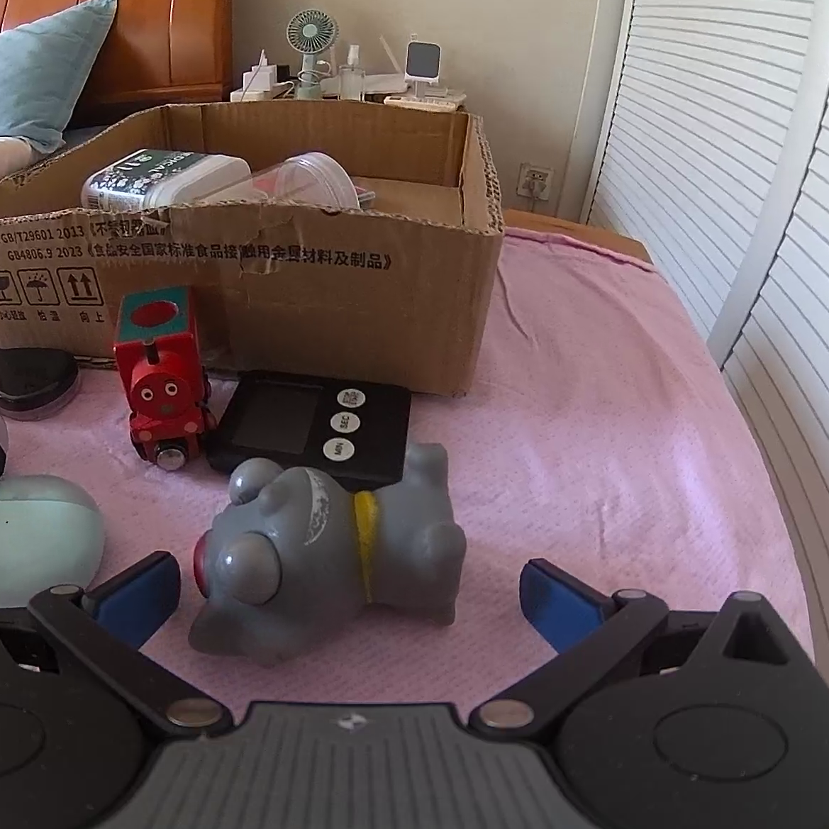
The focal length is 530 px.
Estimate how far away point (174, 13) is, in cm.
78.3
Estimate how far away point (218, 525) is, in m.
0.136
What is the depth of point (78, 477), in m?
0.182
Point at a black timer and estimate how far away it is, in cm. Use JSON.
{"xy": [347, 429], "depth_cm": 19.2}
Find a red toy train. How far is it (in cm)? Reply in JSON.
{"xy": [154, 346], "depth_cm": 15.9}
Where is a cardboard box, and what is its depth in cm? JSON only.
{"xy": [383, 295], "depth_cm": 18.1}
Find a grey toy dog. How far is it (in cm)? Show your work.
Position in the image: (292, 560)
Opposite edges: (194, 568), (465, 543)
Apparent size = sqrt((465 - 194)^2 + (568 - 543)^2) = 272 px
Real size: about 7.0 cm
Distance from the camera = focal length * real size / apparent size = 530 * 7.0 / 272 = 13.6 cm
